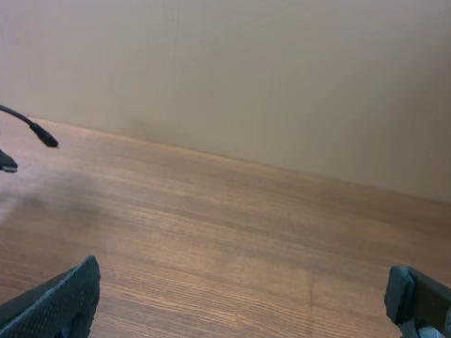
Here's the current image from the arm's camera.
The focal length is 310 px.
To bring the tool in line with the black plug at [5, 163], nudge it left.
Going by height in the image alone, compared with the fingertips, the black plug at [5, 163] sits higher.
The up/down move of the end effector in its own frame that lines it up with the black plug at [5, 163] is 3.5 inches down.
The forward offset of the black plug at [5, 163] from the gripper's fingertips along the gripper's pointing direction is 11.5 inches.
